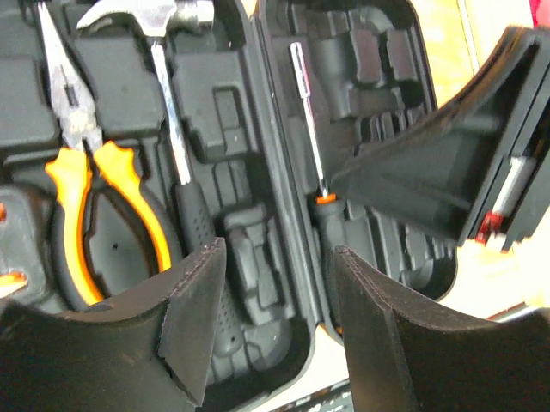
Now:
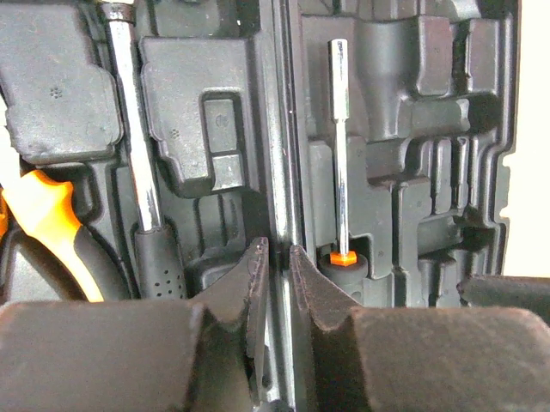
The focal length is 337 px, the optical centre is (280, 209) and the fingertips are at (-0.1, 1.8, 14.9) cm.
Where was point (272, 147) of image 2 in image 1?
[263, 118]
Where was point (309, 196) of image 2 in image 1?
[294, 155]
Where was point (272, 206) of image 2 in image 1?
[269, 161]
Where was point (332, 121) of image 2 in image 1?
[299, 100]
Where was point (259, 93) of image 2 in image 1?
[250, 85]
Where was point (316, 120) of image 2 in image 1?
[291, 105]
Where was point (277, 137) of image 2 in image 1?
[265, 112]
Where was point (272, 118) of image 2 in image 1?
[261, 100]
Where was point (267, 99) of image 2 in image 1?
[256, 88]
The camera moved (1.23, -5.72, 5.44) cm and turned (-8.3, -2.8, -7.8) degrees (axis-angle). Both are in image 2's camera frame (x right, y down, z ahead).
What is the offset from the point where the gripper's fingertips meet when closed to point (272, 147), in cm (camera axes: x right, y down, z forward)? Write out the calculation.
Match in image 1: (263, 118)
Lens distortion: small
Without the rotation = (263, 118) rotated by (8.3, 2.8, 7.8) degrees = (296, 63)
Parallax in y = 63 - 147 = -84 px
Pixels from centre = 63 - 209 = -146 px
Depth = (focal length * move down - pixels from centre * move ahead) / parallax = (337 * (-5.72) - (-146) * 5.44) / (-84) = (-1927.64 - (-794.24)) / (-84) = -1133.4 / (-84) = 13.5 cm
Right of the camera = (x - centre x) * depth / focal length = (272 - 280) * 13.5 / 337 = -0.3 cm
Down from the camera = (y - centre y) * depth / focal length = (147 - 209) * 13.5 / 337 = -2.5 cm
Offset = (right, down, depth) - fingertips = (-0.3, -2.5, 13.5) - (-0.1, 1.8, 14.9) = (-0.2, -4.3, -1.4) cm
Would the fingertips close on that exact spot? no
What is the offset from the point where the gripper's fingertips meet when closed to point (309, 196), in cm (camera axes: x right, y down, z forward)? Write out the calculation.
Match in image 1: (294, 155)
Lens distortion: small
Without the rotation = (294, 155) rotated by (8.3, 2.8, 7.8) degrees = (322, 107)
Parallax in y = 107 - 196 = -89 px
Pixels from centre = 107 - 209 = -102 px
Depth = (focal length * move down - pixels from centre * move ahead) / parallax = (337 * (-5.72) - (-102) * 5.44) / (-89) = (-1927.64 - (-554.88)) / (-89) = -1372.76 / (-89) = 15.4 cm
Right of the camera = (x - centre x) * depth / focal length = (309 - 280) * 15.4 / 337 = 1.3 cm
Down from the camera = (y - centre y) * depth / focal length = (196 - 209) * 15.4 / 337 = -0.6 cm
Offset = (right, down, depth) - fingertips = (1.3, -0.6, 15.4) - (-0.1, 1.8, 14.9) = (1.4, -2.4, 0.5) cm
Would the fingertips close on that exact spot? no
